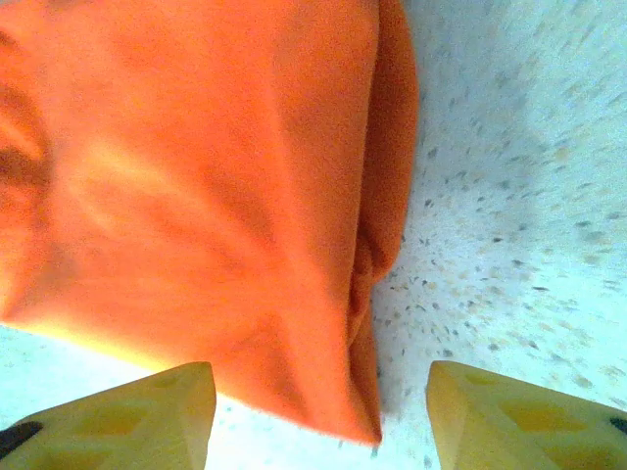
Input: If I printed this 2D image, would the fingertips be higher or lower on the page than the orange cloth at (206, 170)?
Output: The fingertips are lower in the 2D image.
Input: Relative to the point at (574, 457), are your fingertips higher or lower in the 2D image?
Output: The fingertips are higher in the 2D image.
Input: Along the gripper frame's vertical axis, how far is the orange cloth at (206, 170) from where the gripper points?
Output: The gripper should go 3.1cm up.
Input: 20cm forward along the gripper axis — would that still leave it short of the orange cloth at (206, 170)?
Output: No.
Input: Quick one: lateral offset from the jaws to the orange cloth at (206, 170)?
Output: Probably 4.3cm left.
